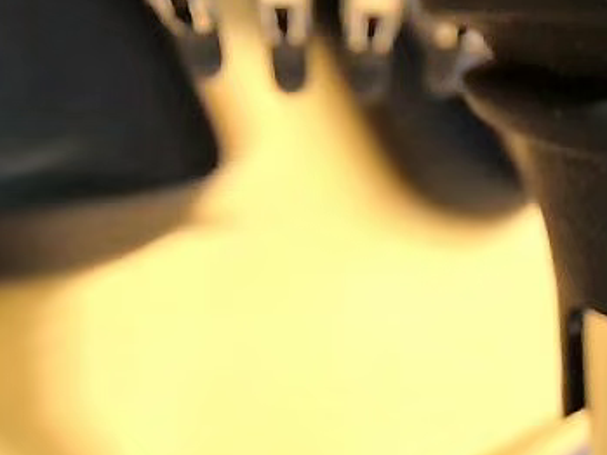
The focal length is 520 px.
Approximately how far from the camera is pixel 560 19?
50mm

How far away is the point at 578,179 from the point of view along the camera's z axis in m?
0.06

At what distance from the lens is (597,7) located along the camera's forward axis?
0.153ft

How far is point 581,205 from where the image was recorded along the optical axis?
0.06 meters

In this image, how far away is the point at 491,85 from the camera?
61 mm

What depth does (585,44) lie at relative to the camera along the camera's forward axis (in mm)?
50

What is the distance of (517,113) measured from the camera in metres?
0.06

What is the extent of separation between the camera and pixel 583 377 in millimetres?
68

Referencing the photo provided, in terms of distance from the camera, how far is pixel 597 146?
5.1cm
